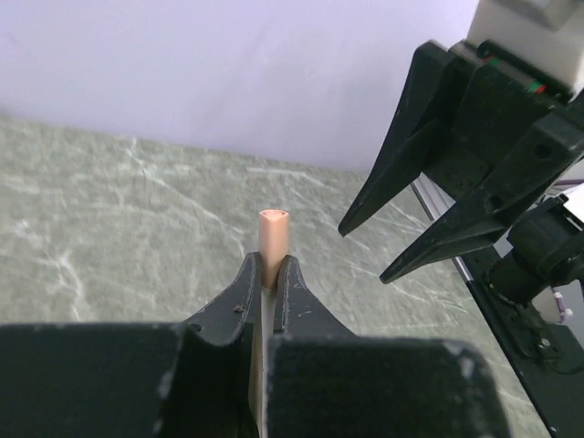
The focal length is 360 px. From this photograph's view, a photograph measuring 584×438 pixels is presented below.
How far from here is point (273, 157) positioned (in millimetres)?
632

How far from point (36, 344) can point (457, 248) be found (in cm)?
22.8

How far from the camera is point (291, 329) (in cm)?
7.5

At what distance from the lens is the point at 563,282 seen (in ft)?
1.383

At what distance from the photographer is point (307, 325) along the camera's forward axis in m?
0.078

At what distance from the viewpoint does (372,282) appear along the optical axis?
0.462 m

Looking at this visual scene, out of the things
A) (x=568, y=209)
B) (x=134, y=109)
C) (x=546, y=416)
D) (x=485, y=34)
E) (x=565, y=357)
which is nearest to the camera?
(x=485, y=34)

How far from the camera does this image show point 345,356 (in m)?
0.032

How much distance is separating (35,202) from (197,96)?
26.6 cm

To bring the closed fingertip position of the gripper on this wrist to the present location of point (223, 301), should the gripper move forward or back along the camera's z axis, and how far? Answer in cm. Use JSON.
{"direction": "back", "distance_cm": 5.5}

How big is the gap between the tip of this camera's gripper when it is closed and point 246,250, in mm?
300

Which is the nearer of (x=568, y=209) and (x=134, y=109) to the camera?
(x=568, y=209)

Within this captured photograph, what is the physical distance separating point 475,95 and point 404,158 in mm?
50

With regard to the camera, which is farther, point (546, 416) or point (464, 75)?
point (546, 416)

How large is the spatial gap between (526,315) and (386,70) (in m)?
0.405

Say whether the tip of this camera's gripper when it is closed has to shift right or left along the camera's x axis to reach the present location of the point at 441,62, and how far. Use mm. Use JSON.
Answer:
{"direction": "right", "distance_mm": 81}

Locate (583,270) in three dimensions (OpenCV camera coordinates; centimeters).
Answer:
(33.4, 5.6, 40.3)

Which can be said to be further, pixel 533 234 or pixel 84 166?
pixel 84 166

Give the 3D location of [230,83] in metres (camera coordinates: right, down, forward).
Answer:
(-0.091, -0.209, 0.539)

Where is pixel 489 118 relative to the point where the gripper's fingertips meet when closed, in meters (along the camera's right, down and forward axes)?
(0.109, -0.071, 0.035)

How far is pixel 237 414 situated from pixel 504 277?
508 millimetres

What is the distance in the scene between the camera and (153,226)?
1.419 feet

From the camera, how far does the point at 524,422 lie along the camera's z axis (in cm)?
37.2

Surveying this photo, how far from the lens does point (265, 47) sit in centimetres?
51.0

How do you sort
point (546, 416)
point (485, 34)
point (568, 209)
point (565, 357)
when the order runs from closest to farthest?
point (485, 34) → point (546, 416) → point (568, 209) → point (565, 357)

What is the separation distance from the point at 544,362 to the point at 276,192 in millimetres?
413

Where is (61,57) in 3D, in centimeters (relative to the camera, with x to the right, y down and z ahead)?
(-31.8, -22.8, 49.0)
